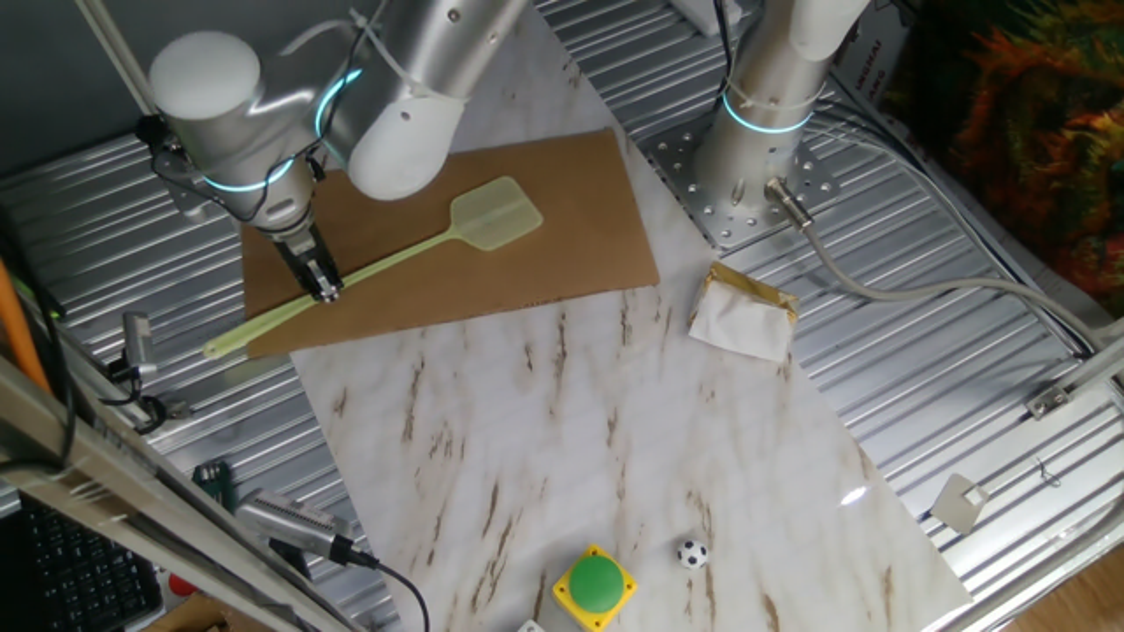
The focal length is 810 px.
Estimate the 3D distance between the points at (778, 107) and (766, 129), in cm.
4.1
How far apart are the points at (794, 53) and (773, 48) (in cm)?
2.6
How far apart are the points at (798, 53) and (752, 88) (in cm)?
8.5
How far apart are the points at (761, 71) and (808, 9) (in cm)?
12.5
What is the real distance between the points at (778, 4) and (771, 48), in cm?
6.5
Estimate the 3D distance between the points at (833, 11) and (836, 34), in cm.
5.6
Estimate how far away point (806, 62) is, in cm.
98.0
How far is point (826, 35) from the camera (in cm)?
94.4
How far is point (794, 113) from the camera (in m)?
1.063
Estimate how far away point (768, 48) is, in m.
0.979
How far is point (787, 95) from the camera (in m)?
1.029
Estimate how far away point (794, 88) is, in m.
1.018
